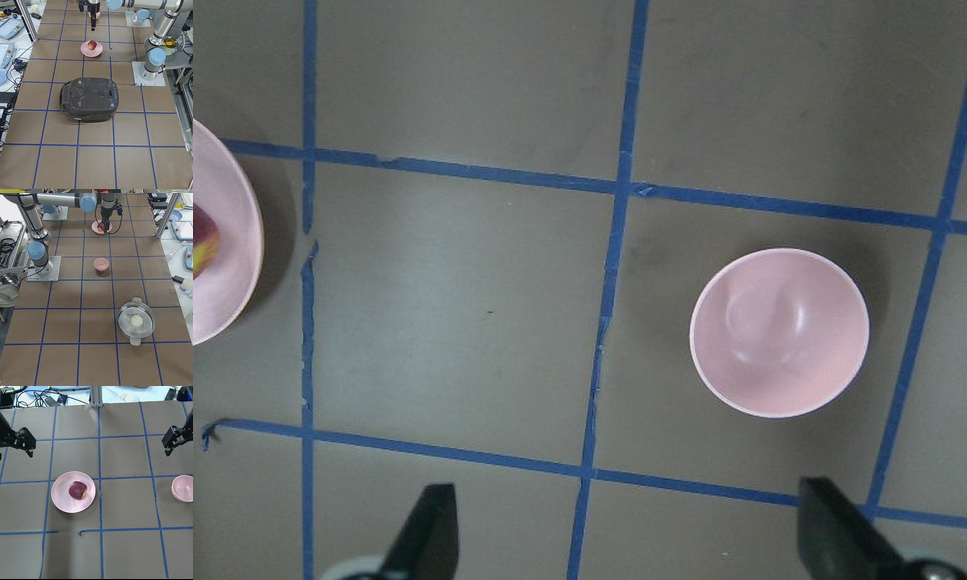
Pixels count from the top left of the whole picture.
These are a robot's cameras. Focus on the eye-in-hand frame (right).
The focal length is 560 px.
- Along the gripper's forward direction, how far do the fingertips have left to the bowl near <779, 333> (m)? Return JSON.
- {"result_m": 0.276}
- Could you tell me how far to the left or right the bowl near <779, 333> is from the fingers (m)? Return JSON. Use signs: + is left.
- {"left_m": -0.137}
